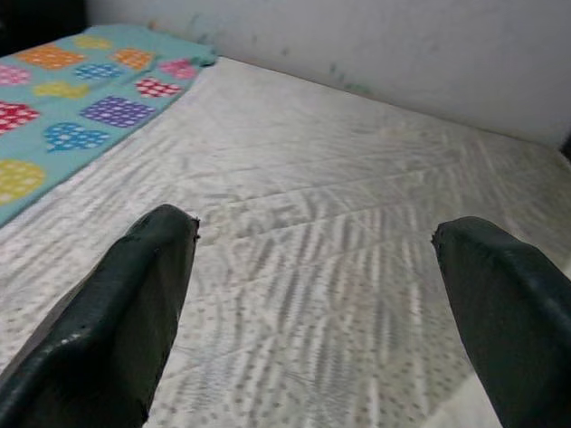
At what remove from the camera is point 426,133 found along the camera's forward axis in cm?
112.8

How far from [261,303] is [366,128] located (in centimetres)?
71.9

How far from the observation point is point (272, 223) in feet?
2.184

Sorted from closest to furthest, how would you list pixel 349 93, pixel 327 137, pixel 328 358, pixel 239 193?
pixel 328 358, pixel 239 193, pixel 327 137, pixel 349 93

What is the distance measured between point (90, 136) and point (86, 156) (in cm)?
8.2

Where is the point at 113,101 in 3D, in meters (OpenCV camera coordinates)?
(-0.420, -0.274, 0.893)

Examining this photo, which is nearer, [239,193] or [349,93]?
[239,193]

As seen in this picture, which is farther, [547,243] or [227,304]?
[547,243]

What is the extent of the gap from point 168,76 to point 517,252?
1.139 meters

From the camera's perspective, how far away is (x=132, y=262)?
0.068m

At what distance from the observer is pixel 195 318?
1.599 ft

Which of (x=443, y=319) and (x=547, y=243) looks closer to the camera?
(x=443, y=319)

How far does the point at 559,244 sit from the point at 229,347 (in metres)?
0.762

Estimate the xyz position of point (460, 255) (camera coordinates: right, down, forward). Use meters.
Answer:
(0.043, 0.010, 0.091)

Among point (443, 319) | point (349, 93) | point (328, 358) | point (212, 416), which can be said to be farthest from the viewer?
point (349, 93)

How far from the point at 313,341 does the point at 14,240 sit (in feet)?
1.473

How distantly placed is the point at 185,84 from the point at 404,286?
816 millimetres

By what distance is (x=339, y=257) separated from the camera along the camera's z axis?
2.070ft

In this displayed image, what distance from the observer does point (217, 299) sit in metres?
0.518

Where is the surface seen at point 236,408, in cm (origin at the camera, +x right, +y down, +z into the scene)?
(-5.5, 21.7, 41.0)

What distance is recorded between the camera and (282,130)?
95.1cm

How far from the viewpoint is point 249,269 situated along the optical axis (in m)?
0.570

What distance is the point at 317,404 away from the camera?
0.432m
